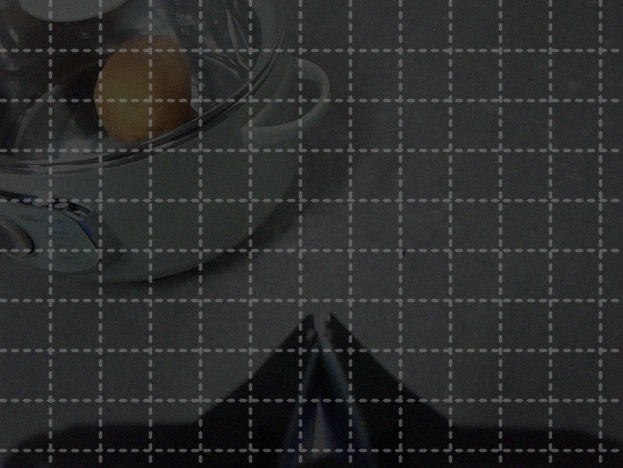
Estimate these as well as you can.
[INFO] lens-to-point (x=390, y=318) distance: 355 mm.
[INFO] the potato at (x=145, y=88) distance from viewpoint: 346 mm.
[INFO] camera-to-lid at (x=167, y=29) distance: 401 mm.
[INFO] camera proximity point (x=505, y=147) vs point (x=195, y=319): Point (x=195, y=319).
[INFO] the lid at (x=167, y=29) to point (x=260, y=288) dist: 217 mm.
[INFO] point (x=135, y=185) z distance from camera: 279 mm.
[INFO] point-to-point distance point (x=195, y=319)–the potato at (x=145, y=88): 163 mm.
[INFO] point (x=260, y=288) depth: 372 mm.
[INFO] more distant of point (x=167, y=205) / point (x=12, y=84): Point (x=12, y=84).
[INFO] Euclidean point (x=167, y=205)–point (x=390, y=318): 169 mm.
